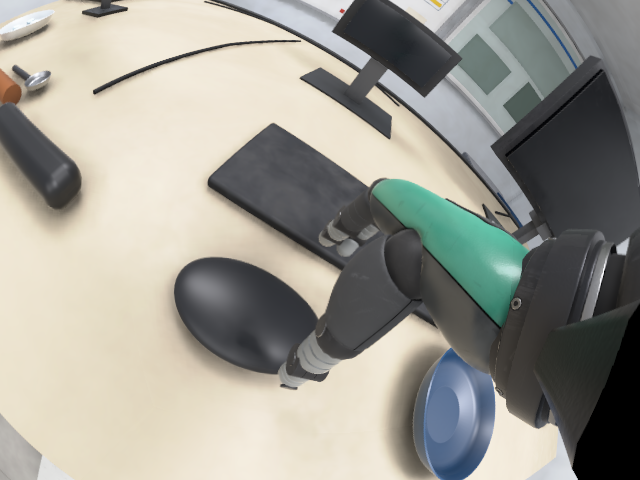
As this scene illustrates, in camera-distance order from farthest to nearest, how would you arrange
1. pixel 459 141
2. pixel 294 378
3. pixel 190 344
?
pixel 459 141 > pixel 190 344 > pixel 294 378

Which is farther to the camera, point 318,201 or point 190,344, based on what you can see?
point 318,201

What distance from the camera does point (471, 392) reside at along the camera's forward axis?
317mm

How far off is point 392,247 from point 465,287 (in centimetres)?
3.6

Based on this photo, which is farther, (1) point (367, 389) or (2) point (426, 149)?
(2) point (426, 149)

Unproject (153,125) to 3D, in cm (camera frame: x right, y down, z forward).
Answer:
(-24.7, -17.0, 27.9)

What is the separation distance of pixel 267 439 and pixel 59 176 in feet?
1.077

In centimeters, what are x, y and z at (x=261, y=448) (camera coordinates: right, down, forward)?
(-5.5, 19.7, 16.9)

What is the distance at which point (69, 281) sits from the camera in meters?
0.146

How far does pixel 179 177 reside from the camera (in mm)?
267

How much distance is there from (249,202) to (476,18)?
9.189 feet

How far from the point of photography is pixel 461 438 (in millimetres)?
262

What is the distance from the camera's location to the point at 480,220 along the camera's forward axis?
8.1cm

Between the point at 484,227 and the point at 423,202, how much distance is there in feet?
0.104

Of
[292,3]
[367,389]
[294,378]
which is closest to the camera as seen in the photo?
[294,378]

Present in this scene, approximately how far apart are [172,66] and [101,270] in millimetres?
453

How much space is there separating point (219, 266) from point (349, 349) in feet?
0.486

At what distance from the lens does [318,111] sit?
53.5 cm

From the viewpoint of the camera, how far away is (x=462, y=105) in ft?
6.855

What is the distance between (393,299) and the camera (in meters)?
0.094

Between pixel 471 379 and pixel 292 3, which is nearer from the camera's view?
pixel 471 379

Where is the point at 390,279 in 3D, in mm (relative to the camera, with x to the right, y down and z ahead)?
(28, 15, 93)

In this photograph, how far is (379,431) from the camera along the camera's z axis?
0.231 metres
